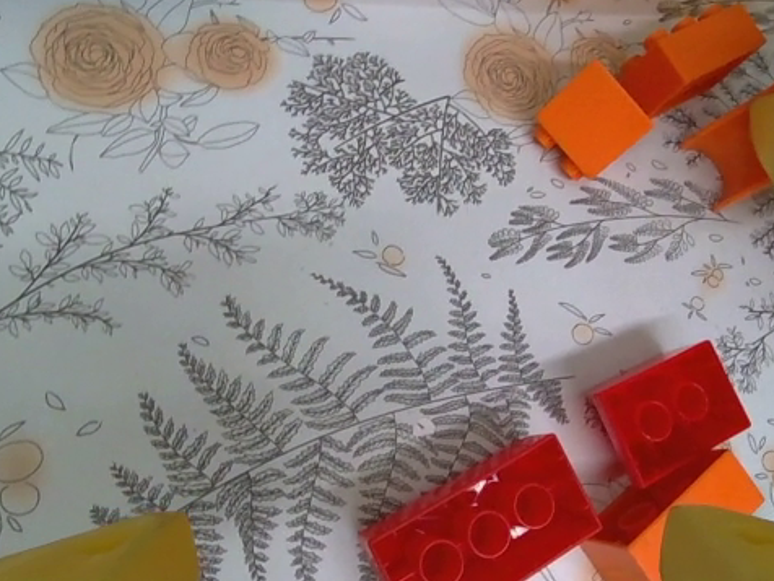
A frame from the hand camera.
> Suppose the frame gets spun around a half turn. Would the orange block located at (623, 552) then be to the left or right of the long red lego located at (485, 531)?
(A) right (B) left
(B) left
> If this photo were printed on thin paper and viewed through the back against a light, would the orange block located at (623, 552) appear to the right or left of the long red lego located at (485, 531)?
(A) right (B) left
(B) left
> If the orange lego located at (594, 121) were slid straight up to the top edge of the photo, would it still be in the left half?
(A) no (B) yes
(A) no
